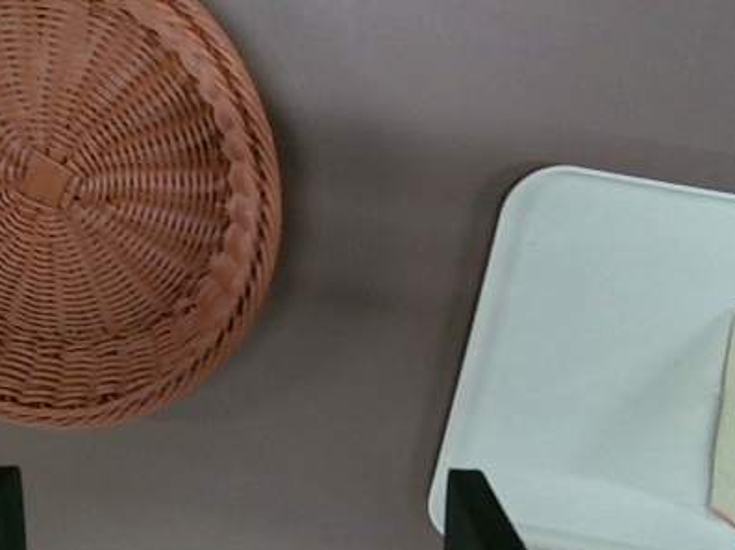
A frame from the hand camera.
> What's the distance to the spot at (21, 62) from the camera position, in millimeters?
The spot at (21, 62) sits about 394 mm away.
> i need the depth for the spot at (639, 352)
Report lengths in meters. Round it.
Close to 0.46 m.
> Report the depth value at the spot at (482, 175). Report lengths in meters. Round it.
Roughly 0.43 m.
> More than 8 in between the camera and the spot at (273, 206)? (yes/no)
yes
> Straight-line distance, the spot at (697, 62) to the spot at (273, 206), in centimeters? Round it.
~24 cm
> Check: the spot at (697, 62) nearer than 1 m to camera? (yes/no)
yes
